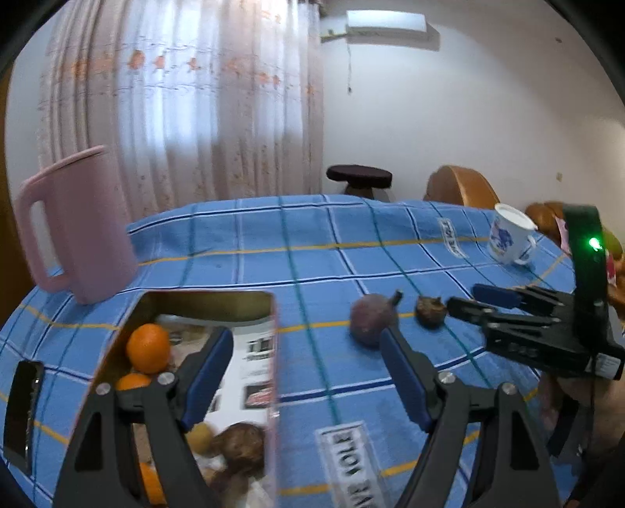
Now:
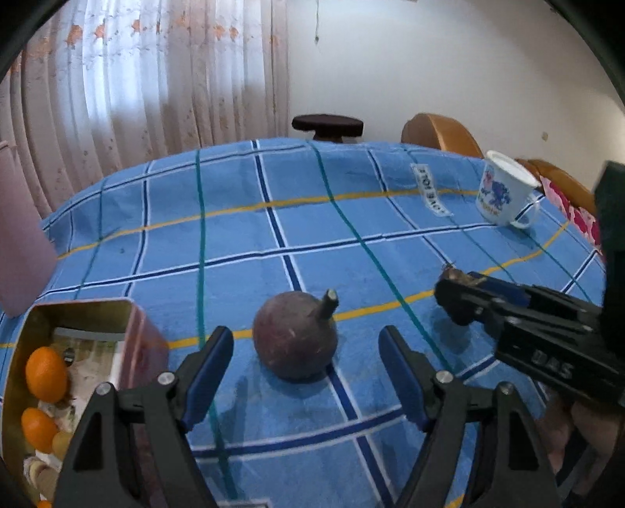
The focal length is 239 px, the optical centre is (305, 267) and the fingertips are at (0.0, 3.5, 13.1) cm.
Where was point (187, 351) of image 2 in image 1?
[295, 333]
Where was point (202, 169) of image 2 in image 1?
[286, 213]
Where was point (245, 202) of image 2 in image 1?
[320, 242]
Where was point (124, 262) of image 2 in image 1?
[222, 274]
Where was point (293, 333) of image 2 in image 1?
[380, 311]
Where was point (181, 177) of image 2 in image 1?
[268, 216]
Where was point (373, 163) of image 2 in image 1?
[410, 218]
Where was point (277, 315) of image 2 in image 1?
[368, 301]
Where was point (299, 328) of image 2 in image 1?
[382, 309]
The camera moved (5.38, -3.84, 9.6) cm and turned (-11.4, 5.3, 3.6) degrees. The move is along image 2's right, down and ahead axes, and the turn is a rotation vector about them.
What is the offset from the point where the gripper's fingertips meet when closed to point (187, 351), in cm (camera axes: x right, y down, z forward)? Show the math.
Match in image 1: (295, 333)
Lens distortion: too large to triangulate
Depth ≈ 14.4 cm
Right of the camera ≈ -8.2 cm
Down from the camera ≈ 5.8 cm
From the fingertips = (right, down, depth) - fingertips = (-8.2, 5.8, 14.4) - (0.0, 3.5, 13.1) = (-8.2, 2.3, 1.3) cm
Is that point where the fingertips would close? no
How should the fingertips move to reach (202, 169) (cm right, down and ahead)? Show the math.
Match in image 1: (286, 213)
Lens distortion: too large to triangulate
Depth ≈ 26.1 cm
Right of the camera ≈ -13.0 cm
Down from the camera ≈ -12.2 cm
From the fingertips = (right, down, depth) - fingertips = (-13.0, -12.2, 26.1) - (0.0, 3.5, 13.1) = (-13.0, -15.7, 13.0) cm
Is that point where the fingertips would close? no
